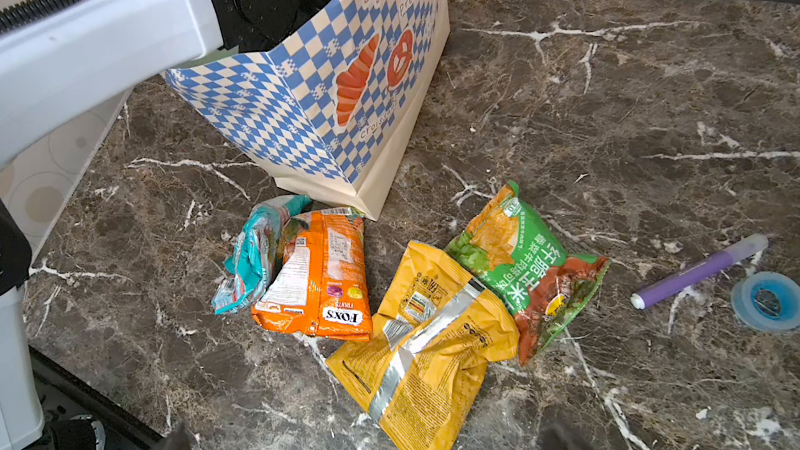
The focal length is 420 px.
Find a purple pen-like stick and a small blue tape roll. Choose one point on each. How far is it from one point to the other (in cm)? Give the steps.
Purple pen-like stick: at (699, 272), depth: about 40.6 cm
Small blue tape roll: at (770, 300), depth: about 38.4 cm
Offset across the image: about 5.3 cm
Depth offset = 40.6 - 38.4 = 2.2 cm
Straight-line distance = sqrt(offset across the image^2 + depth offset^2) = sqrt(5.3^2 + 2.2^2) = 5.7 cm
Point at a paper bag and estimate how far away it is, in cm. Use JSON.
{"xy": [324, 90], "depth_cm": 34.3}
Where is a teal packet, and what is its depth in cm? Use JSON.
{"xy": [255, 251], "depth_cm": 41.6}
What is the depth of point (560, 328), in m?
0.413
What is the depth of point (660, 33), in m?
0.509
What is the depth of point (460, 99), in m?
0.547
